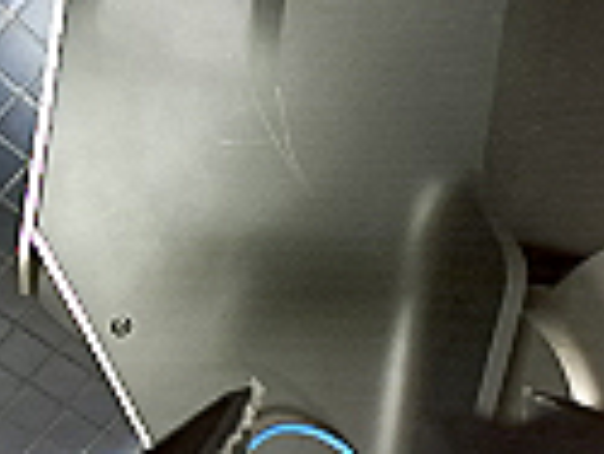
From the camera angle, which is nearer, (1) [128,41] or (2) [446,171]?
(1) [128,41]

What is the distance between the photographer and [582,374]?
17.3 cm

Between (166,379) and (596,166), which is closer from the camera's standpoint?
(166,379)

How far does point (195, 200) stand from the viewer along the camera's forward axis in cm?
21.3

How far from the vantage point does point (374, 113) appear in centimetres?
23.0

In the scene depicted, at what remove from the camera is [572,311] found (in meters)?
0.185

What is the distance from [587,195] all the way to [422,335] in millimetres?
165

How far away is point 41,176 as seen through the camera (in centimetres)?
19.7

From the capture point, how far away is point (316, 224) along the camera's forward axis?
225mm

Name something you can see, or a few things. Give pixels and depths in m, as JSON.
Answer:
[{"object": "grey panel", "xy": [273, 181], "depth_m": 0.221}]

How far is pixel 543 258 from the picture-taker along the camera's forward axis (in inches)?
11.20

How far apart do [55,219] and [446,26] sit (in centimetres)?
22.1

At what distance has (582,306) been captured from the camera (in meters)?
0.182

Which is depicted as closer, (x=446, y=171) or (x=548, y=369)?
(x=548, y=369)

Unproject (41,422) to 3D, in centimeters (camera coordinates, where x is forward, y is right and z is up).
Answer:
(51.9, -31.6, -23.7)

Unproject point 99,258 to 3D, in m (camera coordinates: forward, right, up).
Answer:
(0.204, -0.095, -0.015)

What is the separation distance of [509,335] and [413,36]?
160 mm

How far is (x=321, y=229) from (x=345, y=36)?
0.101 metres
